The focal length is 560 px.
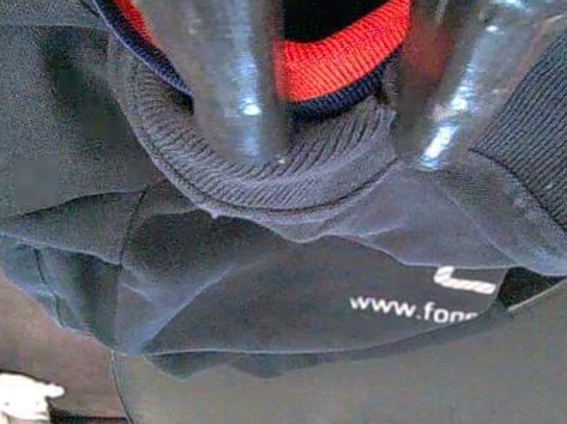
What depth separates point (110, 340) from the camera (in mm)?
283

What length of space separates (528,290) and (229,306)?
0.573ft

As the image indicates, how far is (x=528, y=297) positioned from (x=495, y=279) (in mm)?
42

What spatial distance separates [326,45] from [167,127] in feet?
0.109

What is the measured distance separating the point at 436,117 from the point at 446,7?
0.018 metres

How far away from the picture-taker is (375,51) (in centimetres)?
9.3

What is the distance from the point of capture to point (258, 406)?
1.282 ft

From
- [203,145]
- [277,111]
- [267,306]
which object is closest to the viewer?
[277,111]

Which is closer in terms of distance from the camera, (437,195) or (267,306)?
(437,195)

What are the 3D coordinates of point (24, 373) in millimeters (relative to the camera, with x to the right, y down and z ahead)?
(-359, 225, 828)

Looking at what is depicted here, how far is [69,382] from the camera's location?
844 mm

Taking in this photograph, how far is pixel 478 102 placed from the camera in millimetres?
74

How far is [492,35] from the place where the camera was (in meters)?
0.063

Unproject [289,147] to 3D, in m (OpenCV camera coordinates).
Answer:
(0.001, -0.011, 0.094)

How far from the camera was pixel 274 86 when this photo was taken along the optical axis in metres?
0.075

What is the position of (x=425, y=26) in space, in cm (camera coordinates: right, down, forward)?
(1.9, -2.4, 7.2)

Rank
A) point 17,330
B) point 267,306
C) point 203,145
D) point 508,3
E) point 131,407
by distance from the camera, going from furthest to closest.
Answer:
point 17,330 → point 131,407 → point 267,306 → point 203,145 → point 508,3

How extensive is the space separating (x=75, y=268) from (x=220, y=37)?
218mm

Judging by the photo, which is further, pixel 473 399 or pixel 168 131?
pixel 473 399

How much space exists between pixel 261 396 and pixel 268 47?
13.99 inches

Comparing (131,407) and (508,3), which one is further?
(131,407)

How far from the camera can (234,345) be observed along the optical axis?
309 mm

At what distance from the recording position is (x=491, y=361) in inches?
14.52
